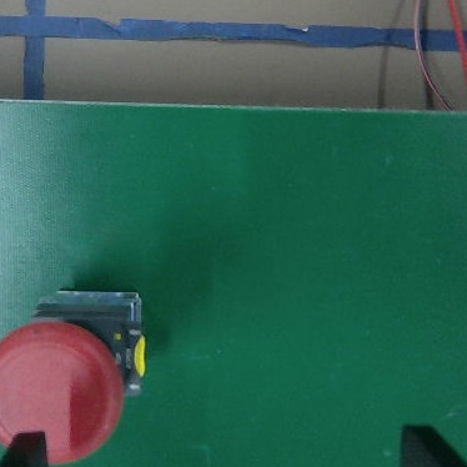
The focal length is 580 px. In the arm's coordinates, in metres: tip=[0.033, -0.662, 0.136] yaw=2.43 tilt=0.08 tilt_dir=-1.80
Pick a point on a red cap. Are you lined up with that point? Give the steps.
Red cap: at (51, 380)
Where the gripper would land: (214, 373)
Offset right in the picture ≈ -0.046 m
Offset up in the picture ≈ 0.018 m
Picture right, in the arm's axes = (cos(yaw), sin(yaw)) = (cos(2.43), sin(2.43)) = (-0.757, 0.653)
Picture up, in the arm's axes = (-sin(yaw), cos(yaw)) = (-0.653, -0.757)
Move = offset right · picture right + offset up · picture up = -0.046 · (-0.757, 0.653) + 0.018 · (-0.653, -0.757) = (0.023, -0.044) m
Goal = tip + move = (0.033, -0.662) + (0.023, -0.044) = (0.056, -0.706) m
Distance to move = √(0.023² + (-0.044)²) = 0.050 m
Lined up (within 0.02 m)? 0.050 ≥ 0.02, so no
